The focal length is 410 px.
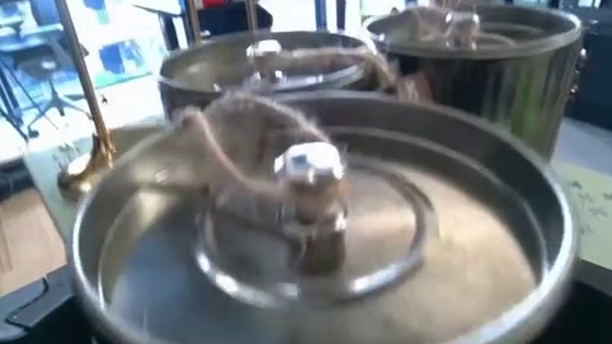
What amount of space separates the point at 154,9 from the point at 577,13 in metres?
2.533

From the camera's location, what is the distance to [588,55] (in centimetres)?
236.0

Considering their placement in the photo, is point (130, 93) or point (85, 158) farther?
point (130, 93)

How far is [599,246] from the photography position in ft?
0.574

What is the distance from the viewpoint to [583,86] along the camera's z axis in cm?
243.1

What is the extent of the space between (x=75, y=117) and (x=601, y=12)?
11.554 ft

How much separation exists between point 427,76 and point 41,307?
11.7 centimetres

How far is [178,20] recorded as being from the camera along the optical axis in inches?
92.86

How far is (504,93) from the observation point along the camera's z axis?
0.130 metres

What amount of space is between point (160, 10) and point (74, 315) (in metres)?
2.528

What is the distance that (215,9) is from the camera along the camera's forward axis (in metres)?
2.282

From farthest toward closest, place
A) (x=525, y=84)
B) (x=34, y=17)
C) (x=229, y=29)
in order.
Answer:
(x=34, y=17) > (x=229, y=29) > (x=525, y=84)

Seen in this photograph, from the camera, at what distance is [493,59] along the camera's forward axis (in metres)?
0.124

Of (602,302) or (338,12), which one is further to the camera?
(338,12)

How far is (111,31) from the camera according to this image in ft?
10.055

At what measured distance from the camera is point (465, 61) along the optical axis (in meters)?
0.126

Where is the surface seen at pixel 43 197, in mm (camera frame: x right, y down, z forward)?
(-157, 15, 237)

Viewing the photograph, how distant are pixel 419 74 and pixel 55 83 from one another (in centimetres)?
336.7

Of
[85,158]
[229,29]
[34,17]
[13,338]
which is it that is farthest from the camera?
[34,17]

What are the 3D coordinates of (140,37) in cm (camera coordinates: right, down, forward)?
(-132.7, -107.8, 320.5)

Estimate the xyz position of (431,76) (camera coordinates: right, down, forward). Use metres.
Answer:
(0.039, -0.030, 0.131)

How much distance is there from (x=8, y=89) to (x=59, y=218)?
326.8 cm

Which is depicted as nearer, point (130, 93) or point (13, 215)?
point (13, 215)
